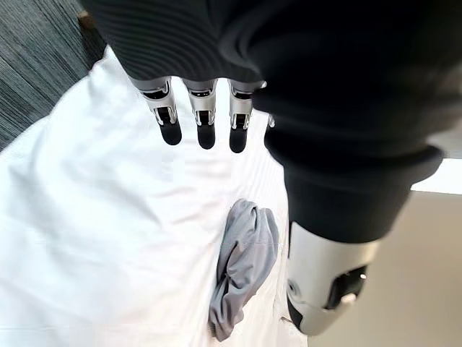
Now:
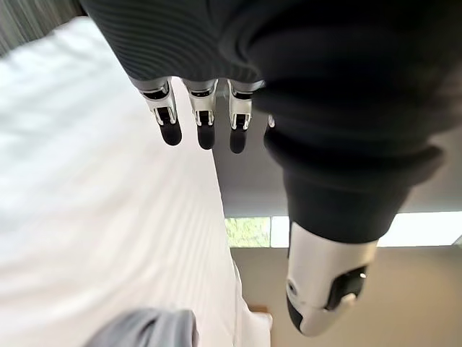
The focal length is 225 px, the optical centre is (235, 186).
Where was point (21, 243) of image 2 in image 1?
[210, 201]
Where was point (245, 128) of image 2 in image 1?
on the gripper
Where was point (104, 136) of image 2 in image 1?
hidden
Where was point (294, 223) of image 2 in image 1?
on the gripper
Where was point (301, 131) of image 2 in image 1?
on the gripper
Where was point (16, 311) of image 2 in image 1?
[210, 233]
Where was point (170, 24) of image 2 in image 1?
on the gripper
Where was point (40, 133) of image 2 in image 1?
hidden
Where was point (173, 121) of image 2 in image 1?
on the gripper
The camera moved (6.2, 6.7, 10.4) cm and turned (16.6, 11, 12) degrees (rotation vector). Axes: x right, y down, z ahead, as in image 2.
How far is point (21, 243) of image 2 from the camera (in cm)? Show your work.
Match in image 1: (210, 201)
Lens distortion: small
Corrected for the turn = (210, 201) rotated by (-16.6, -11, -12) degrees = (173, 282)
Disparity in x = 173 − 21 = 152 px
Pixels from centre = 173 − 235 = -62 px
Depth = (focal length × move right − pixels from centre × move ahead) / disparity = (225 × 6.2 − (-62) × 10.4) / 152 = (1395 − (-644.8)) / 152 = 2039.8 / 152 = 13.4 cm
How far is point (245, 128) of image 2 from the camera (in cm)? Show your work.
Match in image 1: it moves with the camera, so can't triangulate
Estimated depth ≈ 17.6 cm
